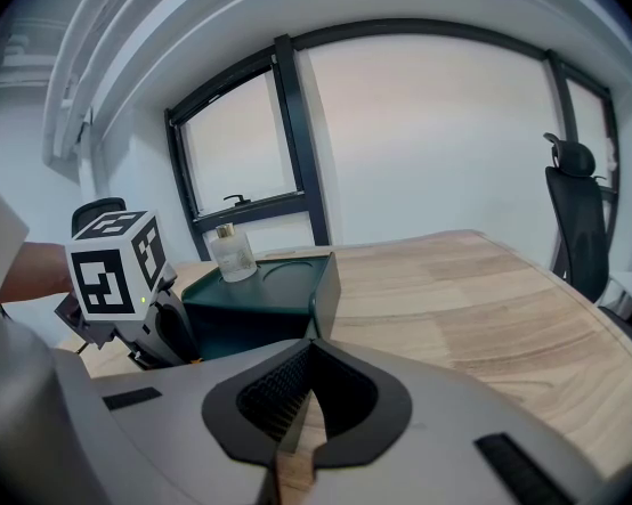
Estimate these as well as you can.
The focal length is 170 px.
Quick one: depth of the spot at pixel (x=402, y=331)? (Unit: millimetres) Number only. 199
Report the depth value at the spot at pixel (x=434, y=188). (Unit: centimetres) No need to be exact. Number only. 71
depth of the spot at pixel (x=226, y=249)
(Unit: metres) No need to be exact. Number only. 0.26
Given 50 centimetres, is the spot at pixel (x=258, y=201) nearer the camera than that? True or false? false
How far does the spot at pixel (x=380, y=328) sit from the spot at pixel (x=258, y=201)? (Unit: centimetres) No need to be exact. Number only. 89
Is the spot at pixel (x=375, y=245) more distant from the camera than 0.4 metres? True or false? true
